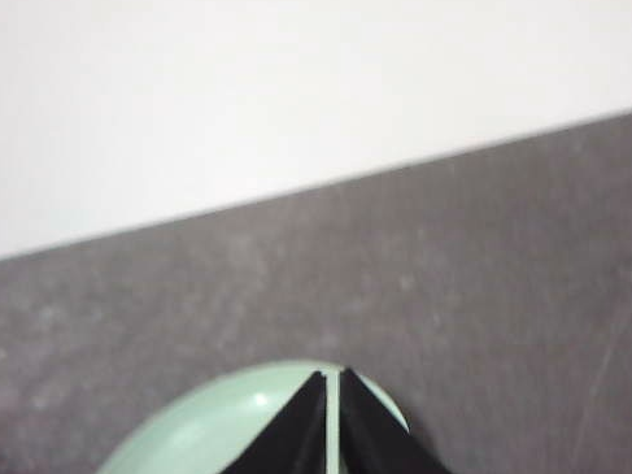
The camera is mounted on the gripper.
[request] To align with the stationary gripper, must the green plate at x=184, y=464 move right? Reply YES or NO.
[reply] YES
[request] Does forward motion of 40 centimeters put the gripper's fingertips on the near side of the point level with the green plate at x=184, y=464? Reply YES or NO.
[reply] NO
